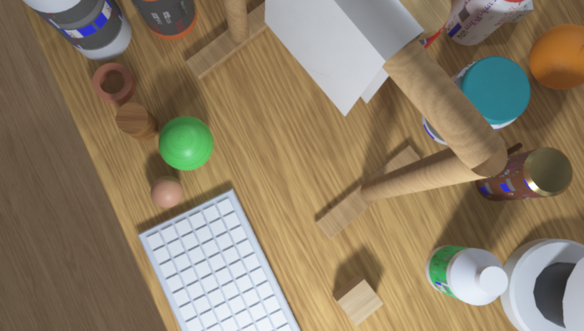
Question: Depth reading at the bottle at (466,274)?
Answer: The depth is 53.2 centimetres.

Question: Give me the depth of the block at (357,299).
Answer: Depth: 58.1 centimetres.

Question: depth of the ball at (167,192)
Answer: That's 59.4 centimetres.

